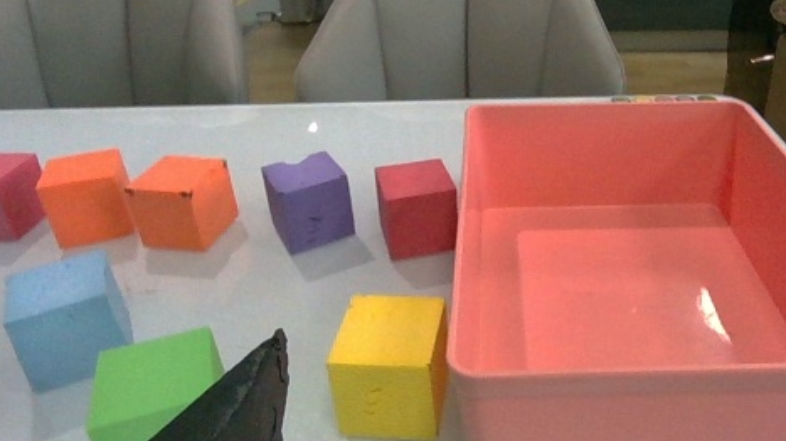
Should the hand be moved left or right to match up with the pink bin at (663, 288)? Return JSON. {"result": "right"}
How far forward is the pink bin, measured from the fingertips along where the gripper points in centimetres? Return JSON. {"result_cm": 34.3}
